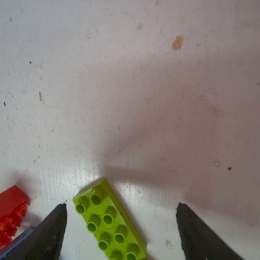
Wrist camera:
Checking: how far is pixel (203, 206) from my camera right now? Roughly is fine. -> 107 millimeters
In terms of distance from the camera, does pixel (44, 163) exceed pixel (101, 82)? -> yes
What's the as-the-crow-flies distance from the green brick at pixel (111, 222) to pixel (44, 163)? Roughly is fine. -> 75 millimeters
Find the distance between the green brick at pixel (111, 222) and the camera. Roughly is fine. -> 111 millimeters
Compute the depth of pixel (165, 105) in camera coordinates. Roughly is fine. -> 101 millimeters
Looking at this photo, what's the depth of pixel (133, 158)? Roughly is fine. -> 111 millimeters
